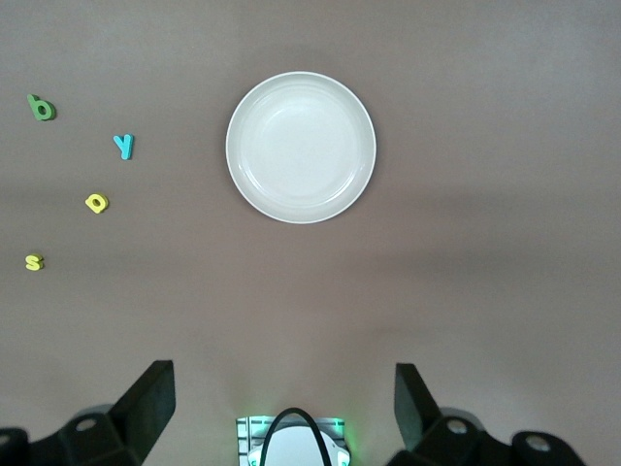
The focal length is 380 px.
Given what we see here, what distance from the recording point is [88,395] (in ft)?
2.155

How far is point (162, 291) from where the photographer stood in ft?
1.937

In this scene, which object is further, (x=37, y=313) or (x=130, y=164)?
(x=37, y=313)

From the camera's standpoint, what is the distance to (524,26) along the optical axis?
0.470m

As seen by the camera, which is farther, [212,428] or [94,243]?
[212,428]

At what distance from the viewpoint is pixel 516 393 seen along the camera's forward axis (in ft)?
2.175

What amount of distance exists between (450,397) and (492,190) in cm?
37.5

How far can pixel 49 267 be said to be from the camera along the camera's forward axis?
1.887 feet

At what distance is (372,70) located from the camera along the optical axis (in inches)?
19.12

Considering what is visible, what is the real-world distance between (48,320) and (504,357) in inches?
30.03

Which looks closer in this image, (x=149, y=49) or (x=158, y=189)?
(x=149, y=49)

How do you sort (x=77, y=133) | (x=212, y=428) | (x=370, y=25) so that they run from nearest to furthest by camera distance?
(x=370, y=25) < (x=77, y=133) < (x=212, y=428)

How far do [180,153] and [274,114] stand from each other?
0.142 metres

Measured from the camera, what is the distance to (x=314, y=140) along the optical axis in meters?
0.511

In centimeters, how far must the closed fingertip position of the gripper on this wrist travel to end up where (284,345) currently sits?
48.0

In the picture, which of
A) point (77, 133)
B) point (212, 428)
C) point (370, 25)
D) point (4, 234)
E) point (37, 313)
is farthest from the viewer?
point (212, 428)

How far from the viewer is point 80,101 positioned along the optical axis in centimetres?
49.4

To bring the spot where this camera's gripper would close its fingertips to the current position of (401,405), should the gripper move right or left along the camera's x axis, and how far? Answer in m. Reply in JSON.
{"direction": "right", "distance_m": 0.044}

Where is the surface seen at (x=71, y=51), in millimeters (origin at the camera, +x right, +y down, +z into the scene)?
(-308, -233, 474)

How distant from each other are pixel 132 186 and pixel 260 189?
0.606 ft

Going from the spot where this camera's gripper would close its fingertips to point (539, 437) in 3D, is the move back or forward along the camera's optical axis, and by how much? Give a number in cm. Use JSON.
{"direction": "back", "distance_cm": 6.7}

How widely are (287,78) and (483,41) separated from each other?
25.5cm

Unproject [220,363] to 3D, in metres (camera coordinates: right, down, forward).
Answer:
(-0.157, 0.219, 0.637)

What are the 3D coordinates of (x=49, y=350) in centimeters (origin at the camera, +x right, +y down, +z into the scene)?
(-44.4, 19.6, 62.5)

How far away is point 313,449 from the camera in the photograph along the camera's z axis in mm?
639

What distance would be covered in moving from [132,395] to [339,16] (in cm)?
48.1

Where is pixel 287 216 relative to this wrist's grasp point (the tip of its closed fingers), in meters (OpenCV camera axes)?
(-0.025, -0.086, 0.368)
